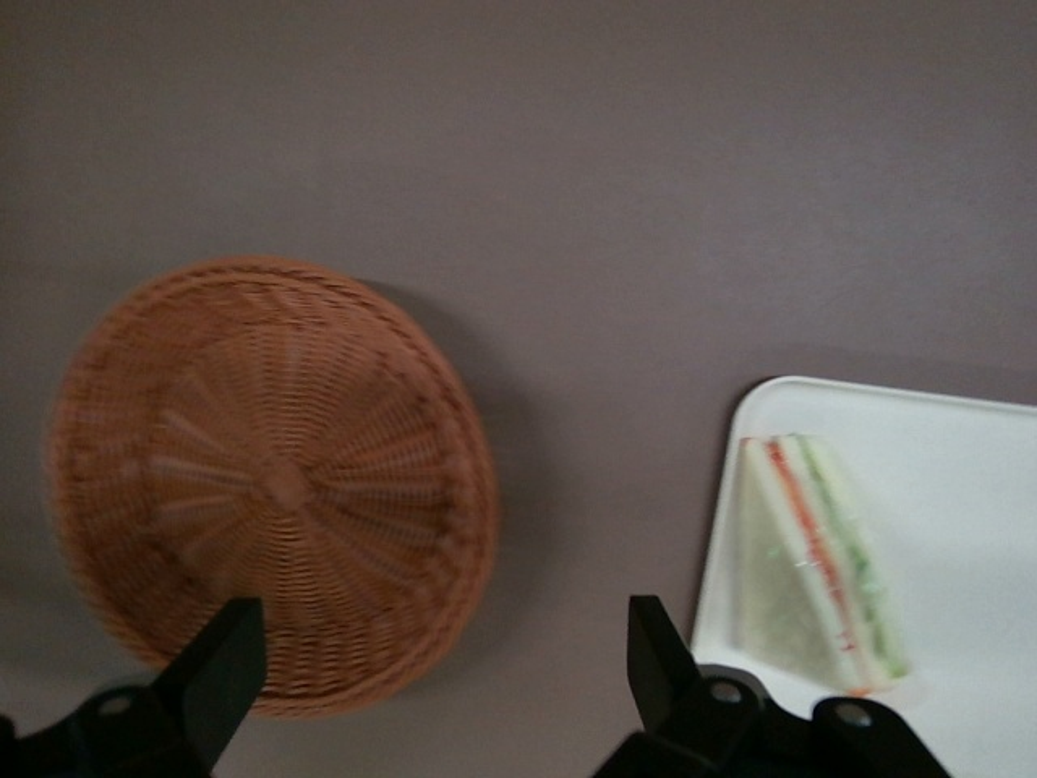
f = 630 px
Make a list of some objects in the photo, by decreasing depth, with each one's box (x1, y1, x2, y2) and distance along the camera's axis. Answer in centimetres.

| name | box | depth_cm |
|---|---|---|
| brown wicker basket | [50, 256, 497, 716] | 42.2 |
| sandwich | [737, 434, 909, 695] | 40.1 |
| white tray | [692, 376, 1037, 778] | 38.5 |

